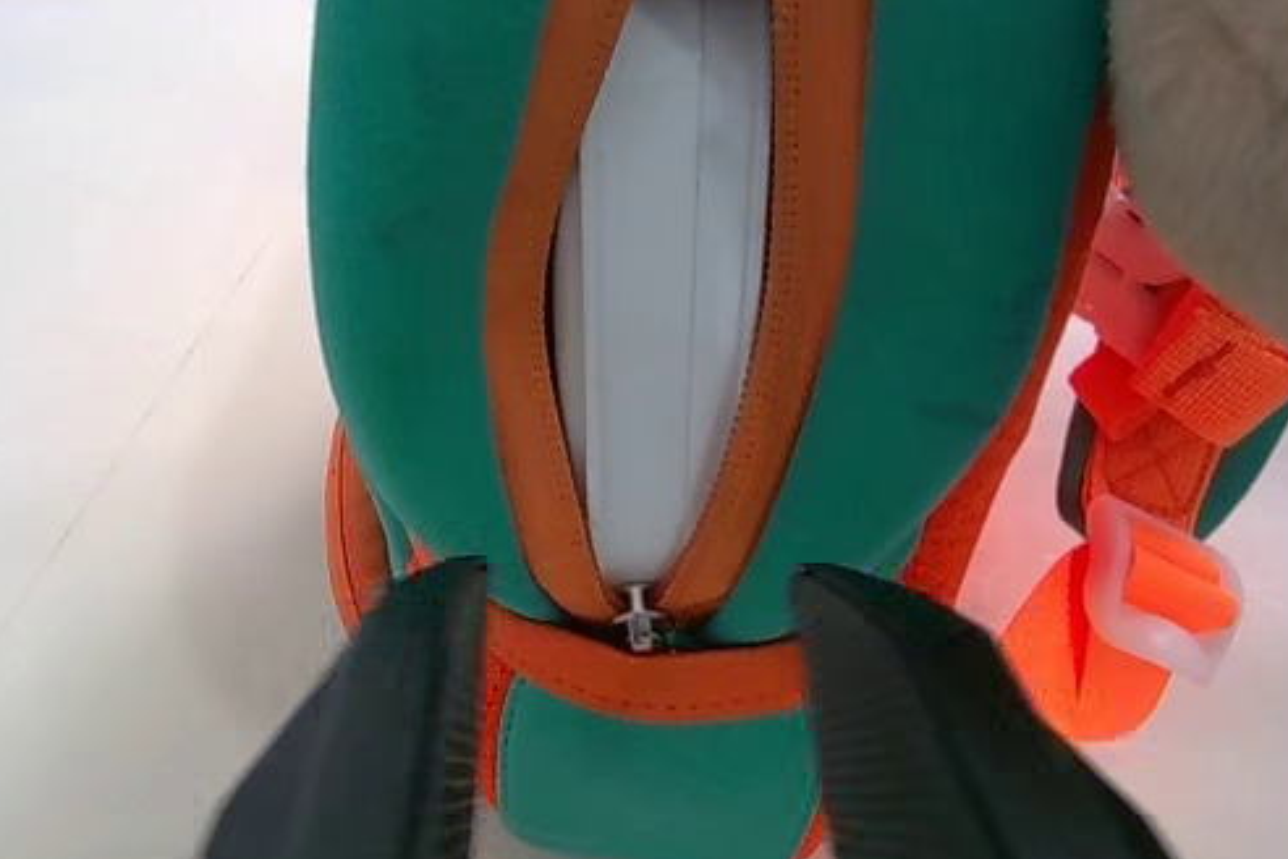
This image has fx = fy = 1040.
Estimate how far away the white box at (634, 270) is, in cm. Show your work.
Real size ≈ 2.1 cm
Edge pixels: (556, 264), (760, 281)
Apparent size = √((760 - 556)² + (281 - 264)²) = 205 px
Distance from the camera = focal length · real size / apparent size = 1040 · 2.1 / 205 = 10.7 cm
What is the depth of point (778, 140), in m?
0.10
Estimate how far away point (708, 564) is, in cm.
12.4
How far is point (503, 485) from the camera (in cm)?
12.2
